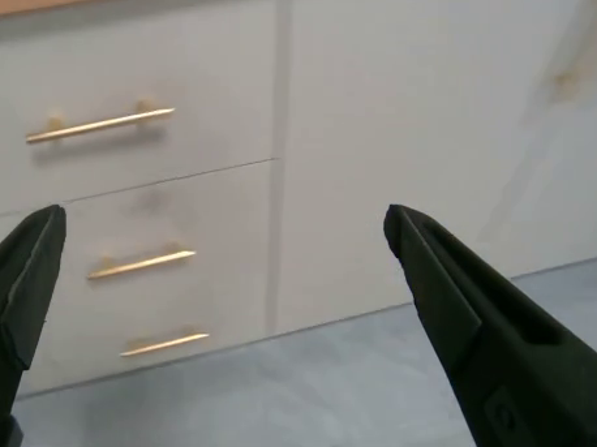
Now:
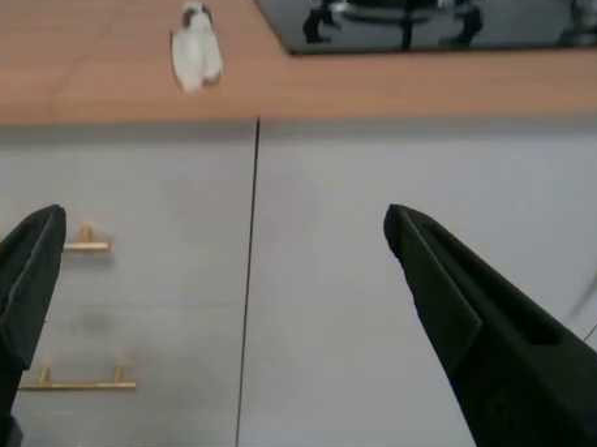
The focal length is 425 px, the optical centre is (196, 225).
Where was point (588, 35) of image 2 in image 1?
out of view
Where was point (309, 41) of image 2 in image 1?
out of view
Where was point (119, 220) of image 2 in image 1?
[172, 91]
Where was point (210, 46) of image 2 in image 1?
out of view
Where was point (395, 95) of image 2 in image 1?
out of view
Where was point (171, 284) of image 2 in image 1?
[212, 149]
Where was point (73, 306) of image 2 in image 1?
[131, 186]
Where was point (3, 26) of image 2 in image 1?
out of view
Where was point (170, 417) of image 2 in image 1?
[208, 289]
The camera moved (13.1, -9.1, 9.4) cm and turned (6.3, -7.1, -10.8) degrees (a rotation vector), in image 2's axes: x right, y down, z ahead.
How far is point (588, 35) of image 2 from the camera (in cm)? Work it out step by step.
Same point in image 1: out of view, so can't triangulate
Estimated depth ≈ 39.9 cm
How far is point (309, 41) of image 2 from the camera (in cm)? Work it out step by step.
Same point in image 1: out of view, so can't triangulate
Estimated depth ≈ 38.5 cm
